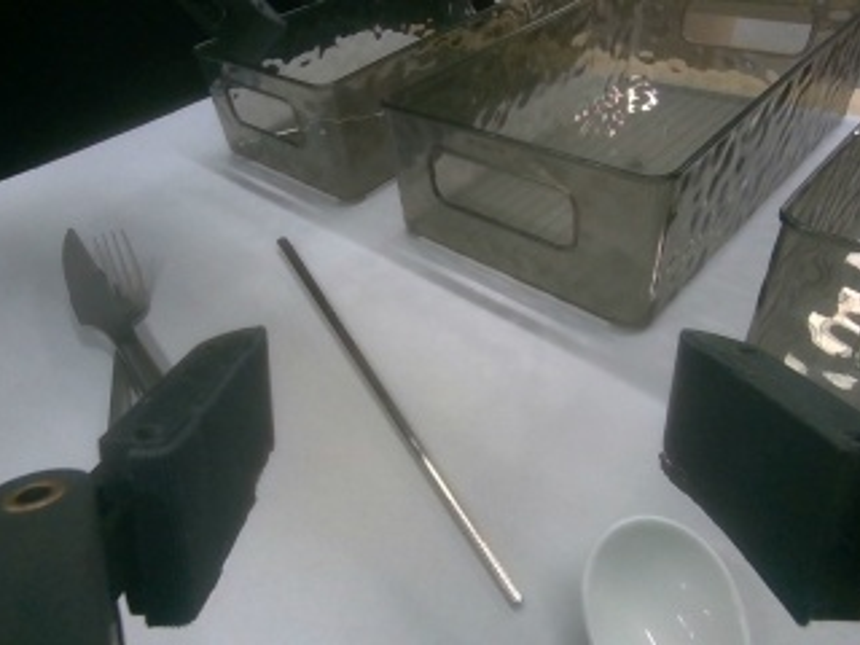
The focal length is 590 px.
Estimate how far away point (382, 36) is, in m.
0.51
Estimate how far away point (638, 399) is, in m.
0.23
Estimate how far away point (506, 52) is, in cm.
34.1
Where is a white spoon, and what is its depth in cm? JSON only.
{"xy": [654, 587], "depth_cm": 16.6}
